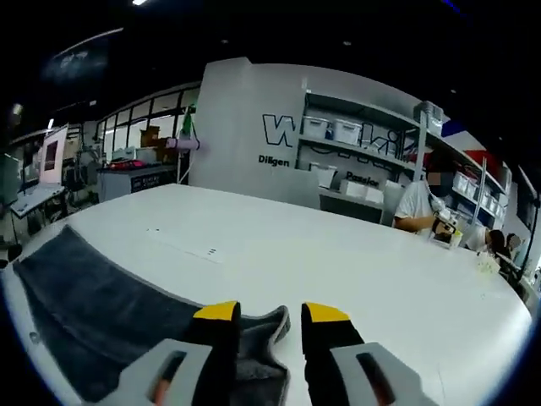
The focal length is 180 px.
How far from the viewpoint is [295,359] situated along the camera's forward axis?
162mm

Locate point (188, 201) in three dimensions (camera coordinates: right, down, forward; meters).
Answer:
(-0.265, -0.048, 0.523)

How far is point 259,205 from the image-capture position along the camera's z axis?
596 millimetres

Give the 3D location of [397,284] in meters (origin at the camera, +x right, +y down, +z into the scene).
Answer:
(0.281, 0.151, 0.304)

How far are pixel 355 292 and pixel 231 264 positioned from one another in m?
0.234

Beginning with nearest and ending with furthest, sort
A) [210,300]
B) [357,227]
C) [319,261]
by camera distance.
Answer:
[210,300], [319,261], [357,227]

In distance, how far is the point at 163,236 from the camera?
1.103 feet

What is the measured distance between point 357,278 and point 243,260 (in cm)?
23.0

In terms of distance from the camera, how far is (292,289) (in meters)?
0.274

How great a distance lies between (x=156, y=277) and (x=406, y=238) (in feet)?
2.556

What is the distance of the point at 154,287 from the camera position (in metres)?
0.208

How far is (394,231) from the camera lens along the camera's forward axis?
1.936 ft

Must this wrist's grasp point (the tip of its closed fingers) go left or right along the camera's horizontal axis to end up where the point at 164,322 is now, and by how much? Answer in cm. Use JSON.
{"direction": "left", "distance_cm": 14.3}

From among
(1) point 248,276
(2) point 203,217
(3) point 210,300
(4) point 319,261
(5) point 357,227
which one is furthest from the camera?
(5) point 357,227

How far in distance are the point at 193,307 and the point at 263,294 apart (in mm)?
108

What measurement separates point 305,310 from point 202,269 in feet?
0.767

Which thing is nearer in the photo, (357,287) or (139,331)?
(139,331)

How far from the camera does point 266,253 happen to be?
0.358 meters

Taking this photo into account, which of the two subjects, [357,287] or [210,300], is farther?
[357,287]

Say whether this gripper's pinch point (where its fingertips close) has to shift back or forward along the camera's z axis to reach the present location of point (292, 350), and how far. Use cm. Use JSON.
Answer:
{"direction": "forward", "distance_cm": 4.6}

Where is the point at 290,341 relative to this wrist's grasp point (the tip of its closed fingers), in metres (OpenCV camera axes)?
(0.012, 0.103, 0.059)

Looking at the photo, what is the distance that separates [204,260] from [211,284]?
0.060 meters

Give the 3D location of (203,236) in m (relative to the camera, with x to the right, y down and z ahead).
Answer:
(-0.149, 0.043, 0.369)

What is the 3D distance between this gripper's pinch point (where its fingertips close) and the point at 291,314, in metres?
0.132

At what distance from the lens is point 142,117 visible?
2027mm

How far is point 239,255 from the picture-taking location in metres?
0.335

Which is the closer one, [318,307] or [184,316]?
[318,307]
